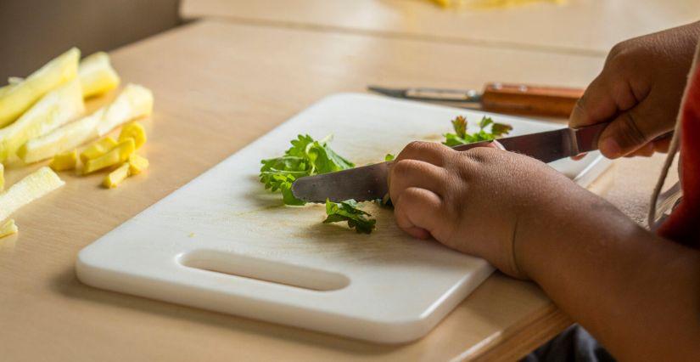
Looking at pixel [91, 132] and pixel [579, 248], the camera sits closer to pixel [579, 248].
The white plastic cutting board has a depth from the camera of 65.0 centimetres.
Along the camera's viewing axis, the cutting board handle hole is 63.2 centimetres out.
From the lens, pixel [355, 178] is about 68.1 centimetres away.
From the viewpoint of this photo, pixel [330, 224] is 66.3 centimetres away.
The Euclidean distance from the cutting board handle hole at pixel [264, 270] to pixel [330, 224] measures 4.9 centimetres.
